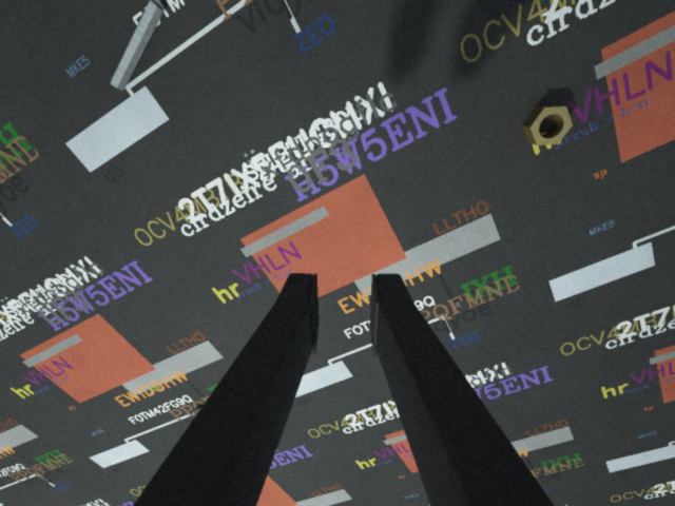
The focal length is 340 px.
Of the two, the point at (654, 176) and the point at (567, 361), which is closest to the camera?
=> The point at (654, 176), I think.
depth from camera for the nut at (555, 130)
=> The nut at (555, 130) sits about 0.189 m away.
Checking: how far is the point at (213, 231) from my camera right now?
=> Looks like 0.229 m.
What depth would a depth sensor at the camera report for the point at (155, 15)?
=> Around 0.169 m.
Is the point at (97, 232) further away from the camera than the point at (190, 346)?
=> no
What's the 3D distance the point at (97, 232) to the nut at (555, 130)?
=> roughly 0.292 m
